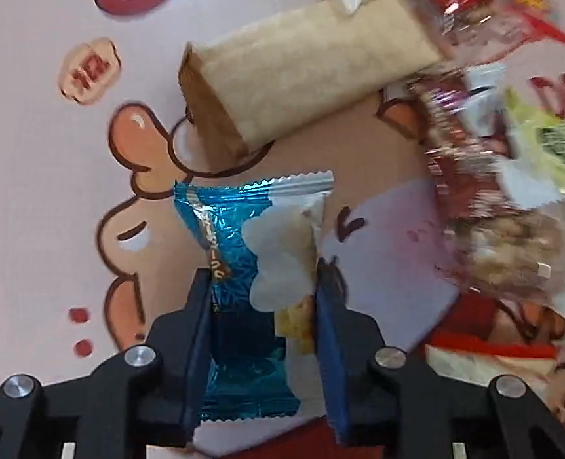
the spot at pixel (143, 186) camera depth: 16cm
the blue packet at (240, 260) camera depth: 11cm
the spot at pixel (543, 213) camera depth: 14cm
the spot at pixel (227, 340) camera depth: 11cm
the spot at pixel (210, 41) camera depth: 17cm
